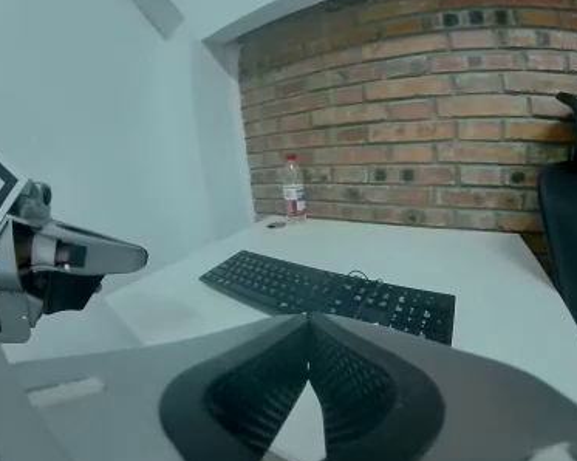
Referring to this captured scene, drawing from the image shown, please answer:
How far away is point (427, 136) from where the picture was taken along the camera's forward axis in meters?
0.509

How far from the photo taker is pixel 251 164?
87.1 cm

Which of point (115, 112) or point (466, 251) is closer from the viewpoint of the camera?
point (466, 251)

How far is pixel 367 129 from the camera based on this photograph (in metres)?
0.592

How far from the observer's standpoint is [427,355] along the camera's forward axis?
0.069m

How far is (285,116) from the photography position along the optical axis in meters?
0.723

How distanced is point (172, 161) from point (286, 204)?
44.4 cm

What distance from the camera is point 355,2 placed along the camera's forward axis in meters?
0.467

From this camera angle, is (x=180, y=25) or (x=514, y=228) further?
(x=180, y=25)

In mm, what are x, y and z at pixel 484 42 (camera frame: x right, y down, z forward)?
(466, -442, 341)

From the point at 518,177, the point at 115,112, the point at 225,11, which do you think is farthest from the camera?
the point at 115,112

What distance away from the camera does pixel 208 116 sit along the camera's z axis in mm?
728

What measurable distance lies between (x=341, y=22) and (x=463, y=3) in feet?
1.120

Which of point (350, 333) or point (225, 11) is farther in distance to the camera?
point (225, 11)

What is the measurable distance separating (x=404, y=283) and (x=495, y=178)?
38.3 cm

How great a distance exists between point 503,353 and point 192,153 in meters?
0.892

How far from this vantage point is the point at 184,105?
691 millimetres

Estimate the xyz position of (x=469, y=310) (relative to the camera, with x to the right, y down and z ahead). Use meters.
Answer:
(0.261, 0.125, 0.283)

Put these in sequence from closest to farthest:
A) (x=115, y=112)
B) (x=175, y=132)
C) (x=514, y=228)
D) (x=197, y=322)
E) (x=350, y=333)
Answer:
(x=350, y=333)
(x=197, y=322)
(x=514, y=228)
(x=115, y=112)
(x=175, y=132)

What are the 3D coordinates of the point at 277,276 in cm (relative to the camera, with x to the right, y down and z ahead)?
(-2.0, 8.3, 42.7)

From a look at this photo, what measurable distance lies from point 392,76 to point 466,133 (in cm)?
24.6

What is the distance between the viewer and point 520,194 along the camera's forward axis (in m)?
0.418

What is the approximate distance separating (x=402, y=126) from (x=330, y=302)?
48.9 centimetres
